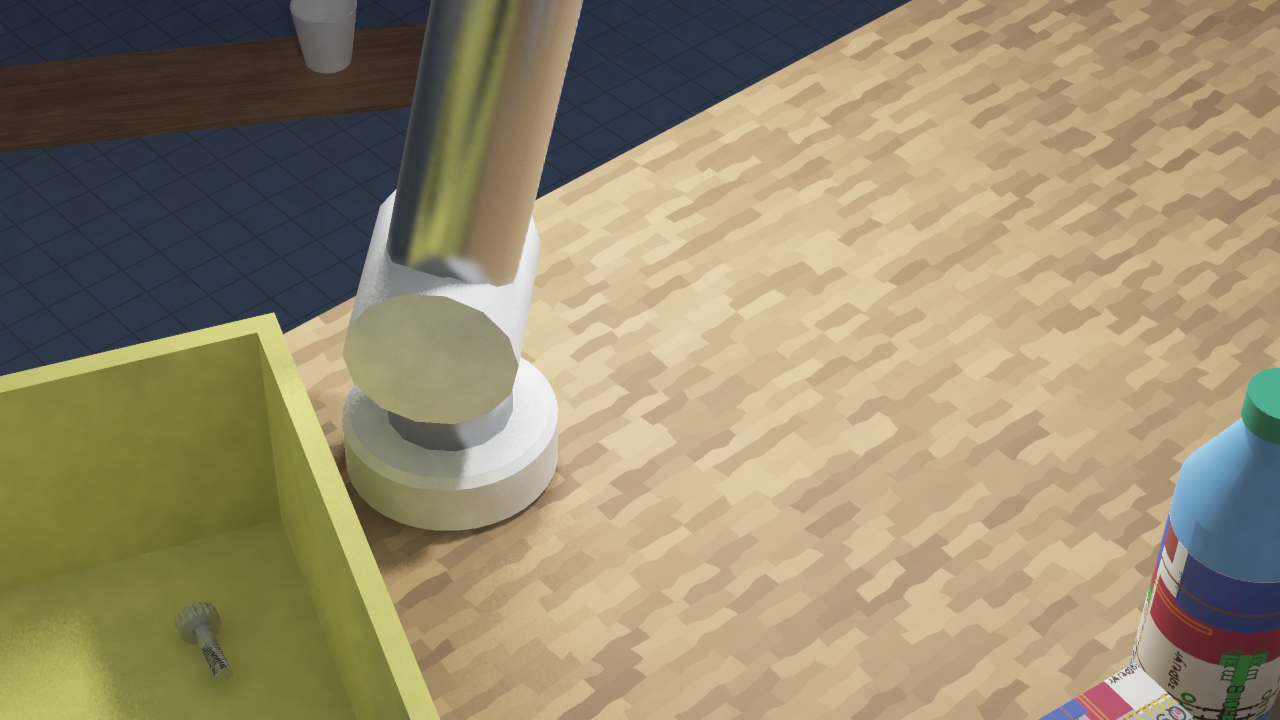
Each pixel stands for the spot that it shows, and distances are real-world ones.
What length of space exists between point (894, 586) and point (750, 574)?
6.6 centimetres

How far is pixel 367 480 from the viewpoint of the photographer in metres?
1.04

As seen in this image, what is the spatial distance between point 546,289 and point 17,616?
12.83 inches

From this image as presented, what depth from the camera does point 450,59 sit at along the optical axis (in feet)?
2.94

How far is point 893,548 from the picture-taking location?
104.7cm

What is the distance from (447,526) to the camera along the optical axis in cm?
104.2

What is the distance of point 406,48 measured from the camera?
2874mm

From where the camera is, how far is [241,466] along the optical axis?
3.338ft

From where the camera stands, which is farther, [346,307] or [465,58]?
[346,307]

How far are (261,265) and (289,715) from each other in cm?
164.8

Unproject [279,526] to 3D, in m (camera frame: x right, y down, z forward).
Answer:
(-0.168, 0.078, 1.045)

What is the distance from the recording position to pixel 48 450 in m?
0.97

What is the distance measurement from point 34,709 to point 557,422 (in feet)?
0.89

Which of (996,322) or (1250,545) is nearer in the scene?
(1250,545)

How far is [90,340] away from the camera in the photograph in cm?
246.7

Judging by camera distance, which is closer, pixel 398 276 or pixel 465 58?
pixel 465 58

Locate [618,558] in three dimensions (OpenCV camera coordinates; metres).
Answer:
(-0.010, 0.092, 1.039)

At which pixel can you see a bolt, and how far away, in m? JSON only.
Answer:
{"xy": [202, 633], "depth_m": 0.979}
